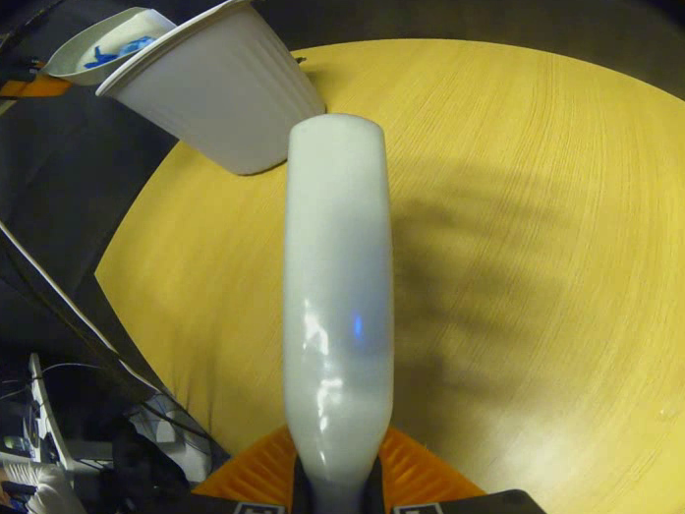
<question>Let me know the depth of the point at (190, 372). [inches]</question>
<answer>Maybe 12.2 in.</answer>
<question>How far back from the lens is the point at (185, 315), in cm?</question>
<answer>34.4 cm.</answer>
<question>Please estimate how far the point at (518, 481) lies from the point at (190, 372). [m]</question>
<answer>They're about 0.354 m apart.</answer>
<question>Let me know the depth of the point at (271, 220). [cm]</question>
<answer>Looks like 34.2 cm.</answer>
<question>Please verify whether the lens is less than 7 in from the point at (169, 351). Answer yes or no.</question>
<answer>No.</answer>
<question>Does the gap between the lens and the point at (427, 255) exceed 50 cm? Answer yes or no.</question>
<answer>No.</answer>
